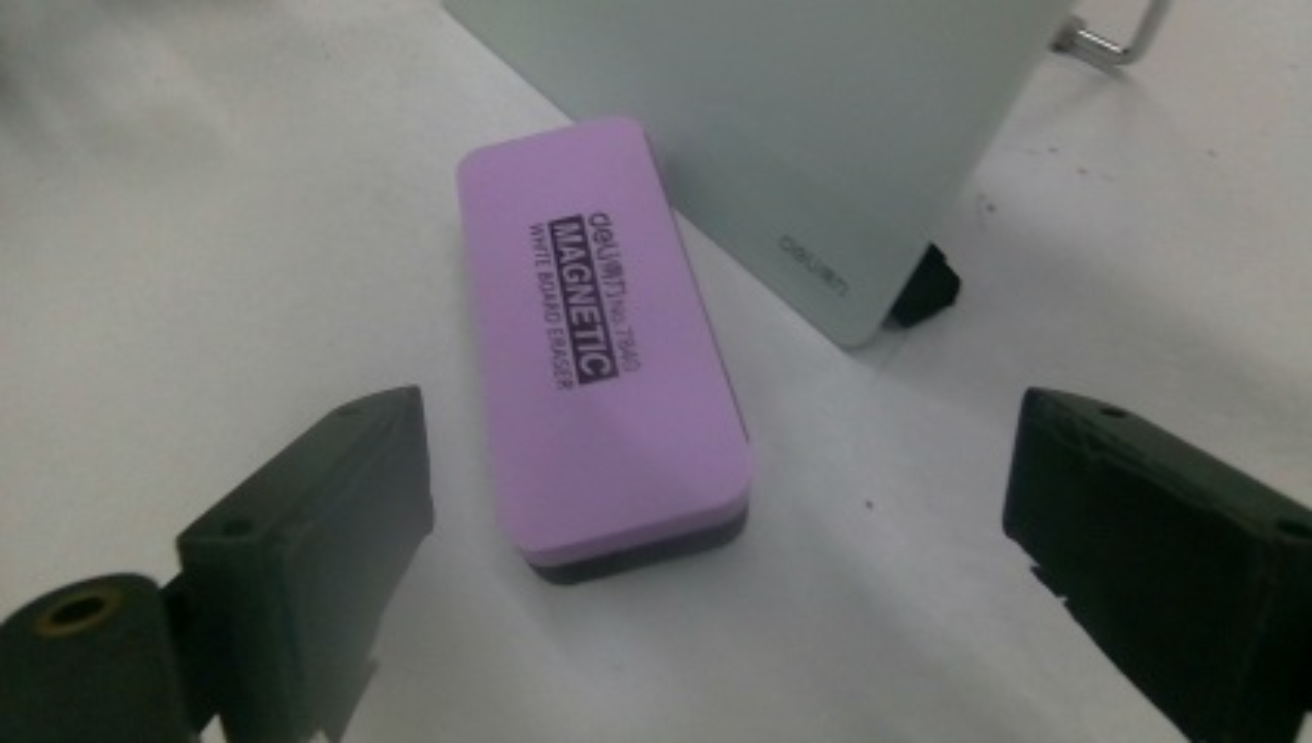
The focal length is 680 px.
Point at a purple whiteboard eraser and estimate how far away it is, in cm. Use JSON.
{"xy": [620, 456], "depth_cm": 12.9}
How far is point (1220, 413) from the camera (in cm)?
15.2
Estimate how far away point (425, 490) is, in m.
0.091
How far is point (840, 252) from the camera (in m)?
0.159
